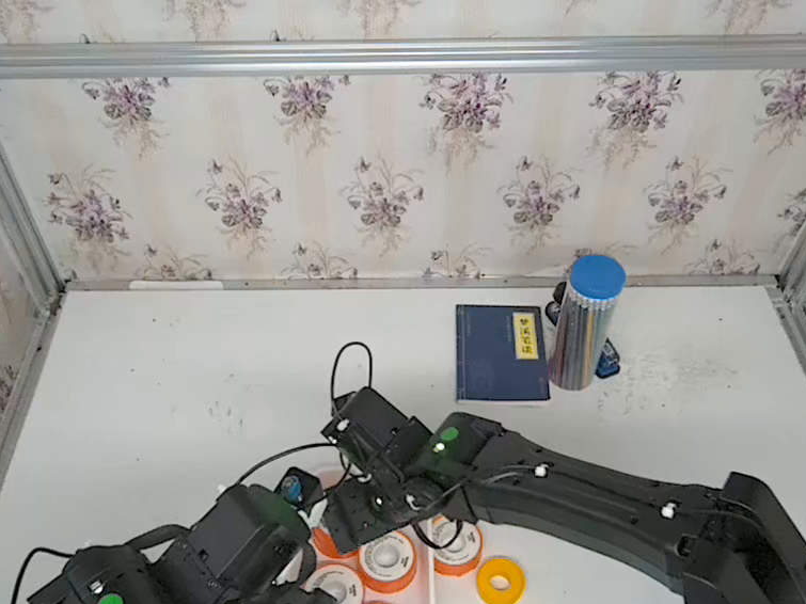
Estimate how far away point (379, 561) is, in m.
0.914
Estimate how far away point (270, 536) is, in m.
0.523
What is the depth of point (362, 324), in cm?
119.7
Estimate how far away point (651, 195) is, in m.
1.178
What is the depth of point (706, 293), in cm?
125.4
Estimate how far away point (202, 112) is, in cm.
105.1
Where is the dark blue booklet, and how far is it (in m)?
(500, 349), 1.140 m
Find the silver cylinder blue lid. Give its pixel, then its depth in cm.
(585, 332), 100.9 cm
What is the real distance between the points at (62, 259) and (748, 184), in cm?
105.4
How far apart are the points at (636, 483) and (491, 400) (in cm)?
54.1
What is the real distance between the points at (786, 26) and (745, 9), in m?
0.059
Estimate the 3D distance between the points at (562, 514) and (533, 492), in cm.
2.6
